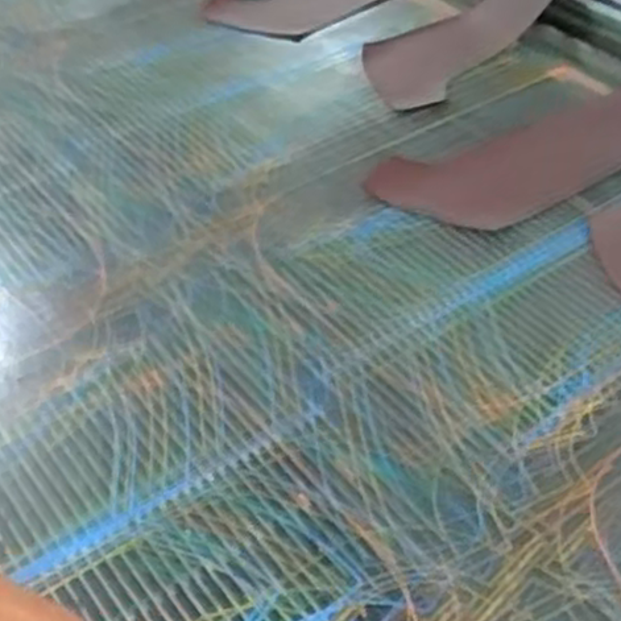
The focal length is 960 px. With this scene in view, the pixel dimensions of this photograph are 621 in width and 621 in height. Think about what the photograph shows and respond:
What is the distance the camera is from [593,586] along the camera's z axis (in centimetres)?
60.4

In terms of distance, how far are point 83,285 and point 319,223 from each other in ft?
0.712

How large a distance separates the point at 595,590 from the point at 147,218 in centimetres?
48.7

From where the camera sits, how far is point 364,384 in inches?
28.50

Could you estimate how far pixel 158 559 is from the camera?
61.4 centimetres

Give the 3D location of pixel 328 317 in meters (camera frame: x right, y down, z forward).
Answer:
(0.014, 0.005, 0.770)

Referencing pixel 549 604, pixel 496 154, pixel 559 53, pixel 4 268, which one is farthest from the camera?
pixel 559 53

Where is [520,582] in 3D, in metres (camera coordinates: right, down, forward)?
(0.131, 0.170, 0.607)

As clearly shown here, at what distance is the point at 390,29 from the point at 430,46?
0.208ft

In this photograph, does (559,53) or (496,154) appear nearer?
(496,154)

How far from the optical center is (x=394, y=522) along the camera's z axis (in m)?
0.635

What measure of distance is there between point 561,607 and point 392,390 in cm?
19.7

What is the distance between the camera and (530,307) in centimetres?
78.2

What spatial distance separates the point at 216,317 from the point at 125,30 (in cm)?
48.2

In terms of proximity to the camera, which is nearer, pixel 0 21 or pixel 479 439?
pixel 479 439

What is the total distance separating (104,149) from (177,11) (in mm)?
283

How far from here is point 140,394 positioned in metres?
0.706

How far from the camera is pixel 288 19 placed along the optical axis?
1109 millimetres

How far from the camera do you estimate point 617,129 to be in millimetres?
944

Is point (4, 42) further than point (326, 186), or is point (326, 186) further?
point (4, 42)

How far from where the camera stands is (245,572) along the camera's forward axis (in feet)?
1.996

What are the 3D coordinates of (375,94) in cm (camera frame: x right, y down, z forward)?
(6.9, -23.2, 102.9)

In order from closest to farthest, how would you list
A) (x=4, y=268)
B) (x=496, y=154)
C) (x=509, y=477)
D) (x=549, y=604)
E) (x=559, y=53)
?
(x=549, y=604) < (x=509, y=477) < (x=4, y=268) < (x=496, y=154) < (x=559, y=53)
